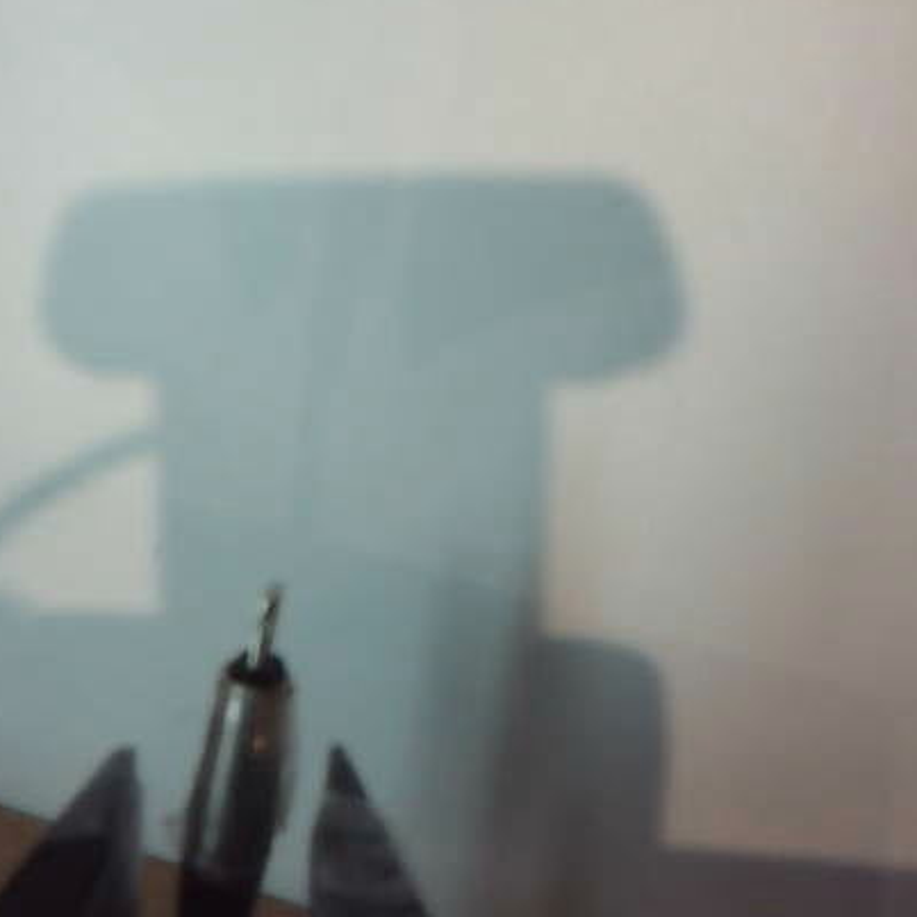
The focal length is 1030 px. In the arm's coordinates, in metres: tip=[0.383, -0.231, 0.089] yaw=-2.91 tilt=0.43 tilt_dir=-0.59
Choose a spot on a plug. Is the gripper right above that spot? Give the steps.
Plug: at (242, 733)
Where the gripper would land: (230, 787)
Offset right in the picture ≈ 0.003 m
Offset up in the picture ≈ 0.007 m
Picture right, in the arm's axes = (cos(yaw), sin(yaw)) = (cos(-2.91), sin(-2.91)) = (-0.973, -0.230)
Picture up, in the arm's axes = (-sin(yaw), cos(yaw)) = (0.230, -0.973)
Move = offset right × picture right + offset up × picture up = 0.003 × (-0.973, -0.230) + 0.007 × (0.230, -0.973) = (-0.001, -0.008) m
New position = tip + move = (0.383, -0.231) + (-0.001, -0.008) = (0.382, -0.239) m
Distance to move = √((-0.001)² + (-0.008)²) = 0.008 m
Lined up (within 0.02 m)? 0.008 < 0.02, so yes
